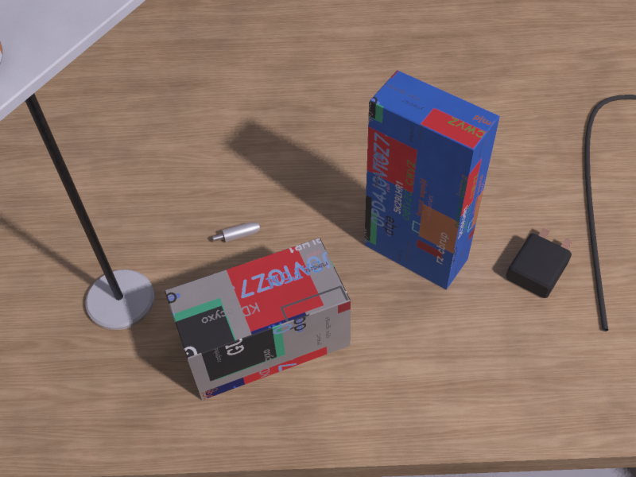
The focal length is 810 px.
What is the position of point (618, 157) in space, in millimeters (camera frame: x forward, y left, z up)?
(805, -298, 80)

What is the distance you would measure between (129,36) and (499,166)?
0.445 meters

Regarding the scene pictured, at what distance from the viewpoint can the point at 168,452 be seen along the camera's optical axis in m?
0.645

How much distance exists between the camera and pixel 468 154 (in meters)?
0.574

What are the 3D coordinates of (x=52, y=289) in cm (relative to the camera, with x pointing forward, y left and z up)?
(73.5, 24.1, -4.7)

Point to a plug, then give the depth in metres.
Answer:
(238, 232), 0.753 metres

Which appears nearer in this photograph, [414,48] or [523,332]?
[523,332]

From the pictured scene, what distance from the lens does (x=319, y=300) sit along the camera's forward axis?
63.2 centimetres

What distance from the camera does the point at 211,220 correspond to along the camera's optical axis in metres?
0.775

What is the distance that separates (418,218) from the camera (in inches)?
26.31

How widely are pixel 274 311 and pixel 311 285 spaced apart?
0.119 feet

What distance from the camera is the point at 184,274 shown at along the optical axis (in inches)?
29.16

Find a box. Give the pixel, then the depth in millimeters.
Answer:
(261, 317), 624 millimeters

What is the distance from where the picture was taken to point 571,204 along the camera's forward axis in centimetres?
77.3

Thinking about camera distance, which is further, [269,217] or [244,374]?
[269,217]

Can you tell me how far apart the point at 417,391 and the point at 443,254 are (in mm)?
117

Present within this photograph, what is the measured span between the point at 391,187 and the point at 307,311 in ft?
0.407

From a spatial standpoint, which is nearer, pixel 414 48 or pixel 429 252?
pixel 429 252

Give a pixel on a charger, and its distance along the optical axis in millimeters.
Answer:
(539, 264), 711 millimeters

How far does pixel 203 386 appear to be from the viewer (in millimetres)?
651
